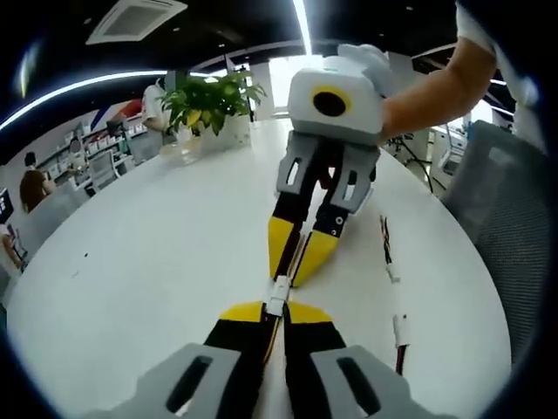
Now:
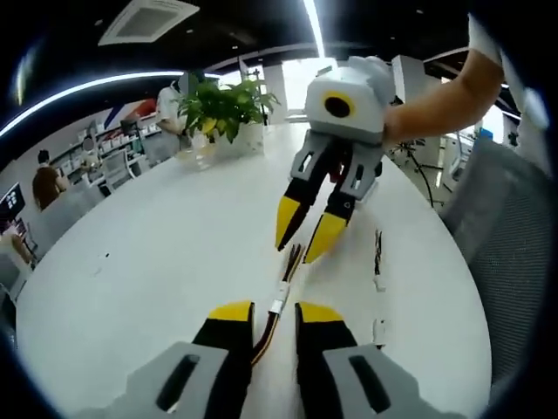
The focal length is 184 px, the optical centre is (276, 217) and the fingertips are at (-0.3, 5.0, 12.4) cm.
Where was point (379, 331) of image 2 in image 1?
[401, 328]
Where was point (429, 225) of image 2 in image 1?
[433, 214]
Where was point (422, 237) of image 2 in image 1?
[429, 224]
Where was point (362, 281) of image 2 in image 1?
[370, 273]
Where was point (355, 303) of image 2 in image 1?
[363, 298]
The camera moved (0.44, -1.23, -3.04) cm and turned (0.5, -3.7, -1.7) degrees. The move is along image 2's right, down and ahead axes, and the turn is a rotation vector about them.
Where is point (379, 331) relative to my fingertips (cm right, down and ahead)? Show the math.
Match in image 1: (401, 328)
Lens distortion: too large to triangulate
Estimated depth ≈ 11.7 cm
Right of the camera ≈ 8.8 cm
Down from the camera ≈ 9.8 cm
Offset = (right, down, depth) - fingertips = (8.8, 9.8, 11.7) - (-0.3, 5.0, 12.4) = (9.1, 4.8, -0.7) cm
Would the fingertips close on that exact spot? no
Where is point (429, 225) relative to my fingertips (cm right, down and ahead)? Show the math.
Match in image 1: (433, 214)
Lens distortion: too large to triangulate
Estimated depth ≈ 21.2 cm
Right of the camera ≈ 23.8 cm
Down from the camera ≈ 1.2 cm
Offset = (right, down, depth) - fingertips = (23.8, 1.2, 21.2) - (-0.3, 5.0, 12.4) = (24.1, -3.8, 8.8) cm
Would the fingertips close on that exact spot? no
